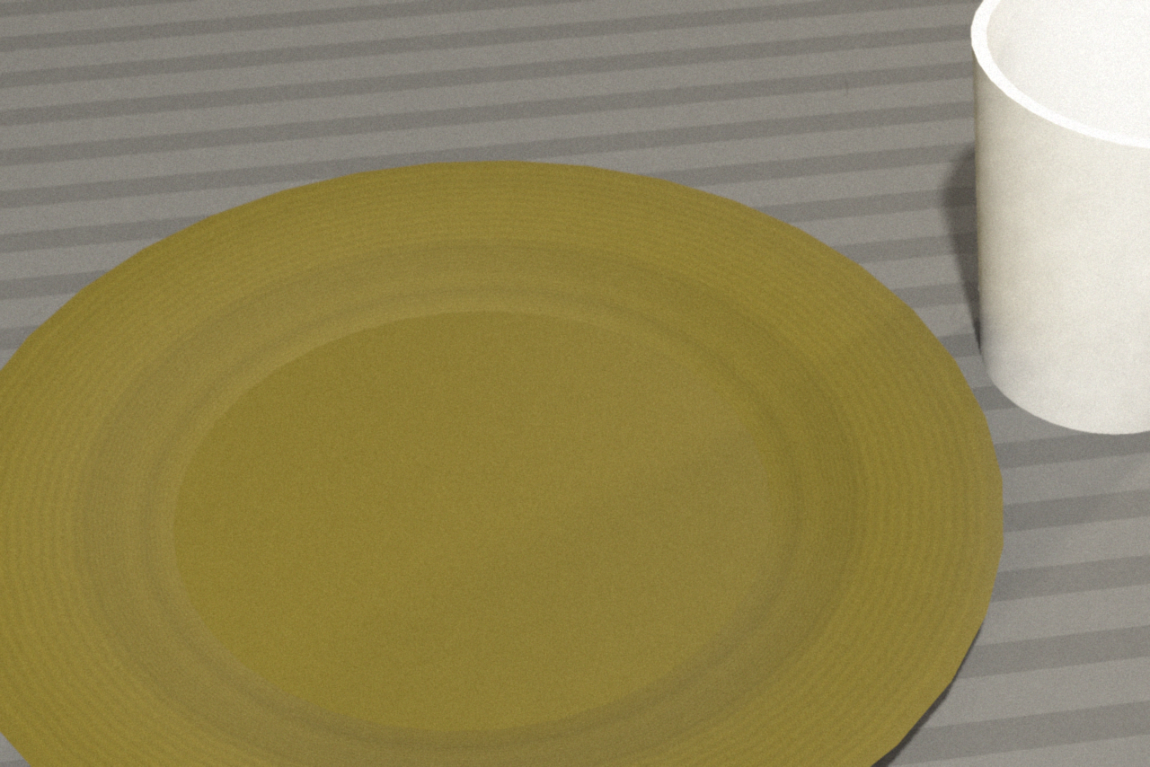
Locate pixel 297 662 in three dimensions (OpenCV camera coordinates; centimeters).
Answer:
(-5.5, 5.5, 41.7)

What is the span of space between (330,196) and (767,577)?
0.16m

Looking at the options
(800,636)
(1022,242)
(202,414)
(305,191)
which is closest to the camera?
(800,636)

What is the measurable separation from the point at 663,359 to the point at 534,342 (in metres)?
0.03

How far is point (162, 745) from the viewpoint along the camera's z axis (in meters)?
0.39

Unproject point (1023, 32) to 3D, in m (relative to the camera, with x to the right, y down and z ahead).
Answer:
(0.098, -0.076, 0.461)

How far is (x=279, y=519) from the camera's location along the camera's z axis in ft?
1.47

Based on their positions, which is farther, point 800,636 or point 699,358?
point 699,358

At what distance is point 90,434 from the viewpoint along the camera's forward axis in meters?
0.46

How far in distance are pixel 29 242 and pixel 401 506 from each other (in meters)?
0.14

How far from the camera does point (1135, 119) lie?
18.91 inches

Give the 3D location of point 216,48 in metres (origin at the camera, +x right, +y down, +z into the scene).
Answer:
(-0.101, -0.094, 0.595)

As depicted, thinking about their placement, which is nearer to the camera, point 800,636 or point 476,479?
point 800,636

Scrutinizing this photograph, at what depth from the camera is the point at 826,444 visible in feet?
1.50

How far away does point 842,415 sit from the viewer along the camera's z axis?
0.46 meters

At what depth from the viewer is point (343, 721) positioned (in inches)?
15.93

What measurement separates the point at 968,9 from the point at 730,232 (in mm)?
144

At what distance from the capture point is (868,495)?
44.1cm

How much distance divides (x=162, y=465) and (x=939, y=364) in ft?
0.56

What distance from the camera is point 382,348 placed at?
0.49 m

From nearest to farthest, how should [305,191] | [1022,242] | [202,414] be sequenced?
[1022,242]
[202,414]
[305,191]

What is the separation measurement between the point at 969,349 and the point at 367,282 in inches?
5.60
